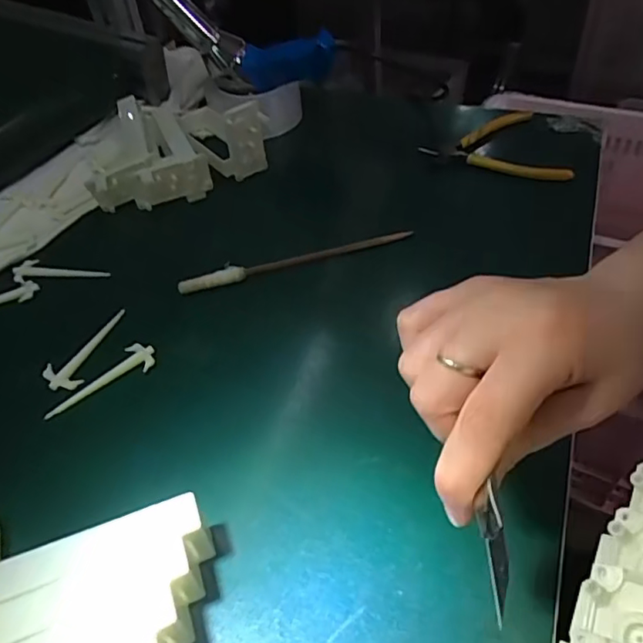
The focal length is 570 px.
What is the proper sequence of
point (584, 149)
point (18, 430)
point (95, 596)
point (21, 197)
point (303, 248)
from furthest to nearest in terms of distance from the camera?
point (303, 248) > point (584, 149) > point (21, 197) > point (18, 430) > point (95, 596)

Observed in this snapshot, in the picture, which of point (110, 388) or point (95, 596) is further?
point (110, 388)

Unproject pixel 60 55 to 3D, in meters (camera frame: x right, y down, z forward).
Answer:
(-0.305, -0.312, 0.670)

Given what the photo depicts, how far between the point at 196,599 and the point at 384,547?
110mm

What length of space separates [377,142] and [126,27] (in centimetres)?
33.7

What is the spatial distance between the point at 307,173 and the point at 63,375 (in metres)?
0.49

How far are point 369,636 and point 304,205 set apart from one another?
651 mm

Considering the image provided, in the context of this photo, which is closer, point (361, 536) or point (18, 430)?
point (361, 536)

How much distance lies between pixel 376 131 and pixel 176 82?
257 millimetres

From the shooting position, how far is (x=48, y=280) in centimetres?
51.2

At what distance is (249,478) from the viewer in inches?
14.82

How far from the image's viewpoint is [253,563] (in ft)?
1.10

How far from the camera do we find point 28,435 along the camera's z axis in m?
0.41

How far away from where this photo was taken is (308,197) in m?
0.85

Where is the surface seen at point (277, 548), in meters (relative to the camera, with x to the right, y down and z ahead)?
(-0.026, 0.135, 0.341)

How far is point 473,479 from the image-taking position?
211 mm

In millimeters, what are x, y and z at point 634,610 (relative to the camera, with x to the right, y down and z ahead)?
(97, 89, 177)

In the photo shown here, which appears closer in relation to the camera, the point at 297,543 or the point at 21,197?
the point at 297,543

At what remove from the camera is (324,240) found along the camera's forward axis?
0.90 m

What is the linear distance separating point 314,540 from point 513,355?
19.3 cm

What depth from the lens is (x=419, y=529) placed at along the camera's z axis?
13.43 inches

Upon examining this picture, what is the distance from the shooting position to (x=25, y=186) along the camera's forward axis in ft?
1.92

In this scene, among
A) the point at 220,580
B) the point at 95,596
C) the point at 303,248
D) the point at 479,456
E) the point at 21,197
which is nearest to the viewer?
the point at 479,456
